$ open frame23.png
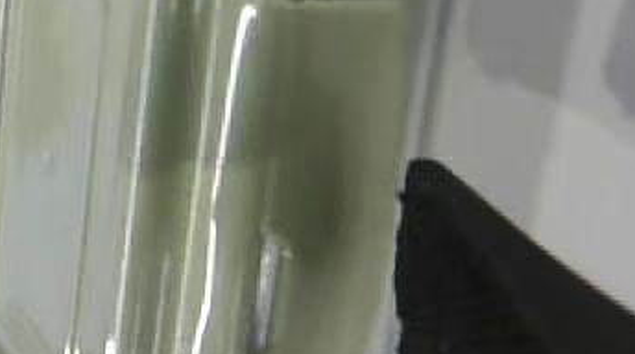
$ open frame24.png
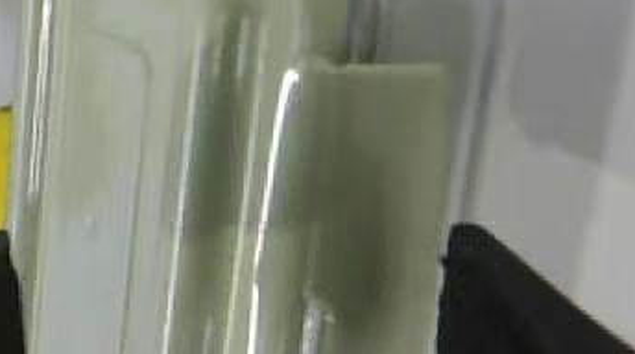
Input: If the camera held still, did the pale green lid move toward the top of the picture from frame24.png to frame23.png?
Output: yes
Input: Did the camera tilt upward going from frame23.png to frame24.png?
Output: yes
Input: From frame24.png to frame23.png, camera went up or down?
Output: down
